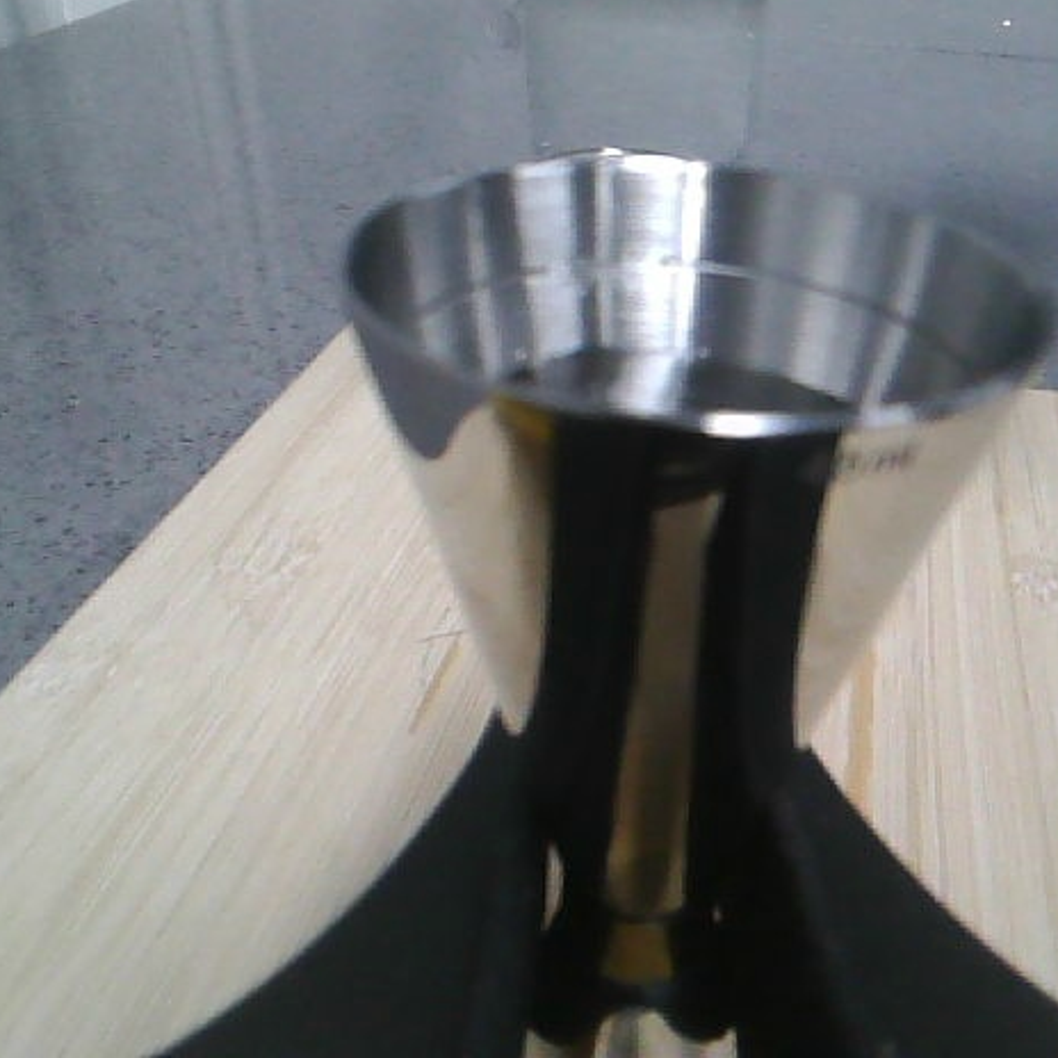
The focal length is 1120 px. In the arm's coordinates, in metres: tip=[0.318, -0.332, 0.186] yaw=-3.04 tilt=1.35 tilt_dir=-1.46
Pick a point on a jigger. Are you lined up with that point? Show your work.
Jigger: pixel (612, 454)
Spot straight below the gripper: (642, 784)
Gap right in the image ≈ -0.002 m
Gap up in the image ≈ -0.033 m, ignoring height (the point only appears above the landing spot because of the viewpoint)
Image right, in the arm's axes = (cos(yaw), sin(yaw)) = (cos(-3.04), sin(-3.04)) = (-0.995, -0.101)
Image up, in the arm's axes = (-sin(yaw), cos(yaw)) = (0.101, -0.995)
Move = gap right × image right + gap up × image up = -0.002 × (-0.995, -0.101) + (-0.033) × (0.101, -0.995) = (-0.001, 0.033) m
Target = tip + move = (0.318, -0.332) + (-0.001, 0.033) = (0.317, -0.299) m
Distance to move = √((-0.001)² + 0.033²) = 0.033 m
Lined up (within 0.02 m)? 0.033 ≥ 0.02, so no
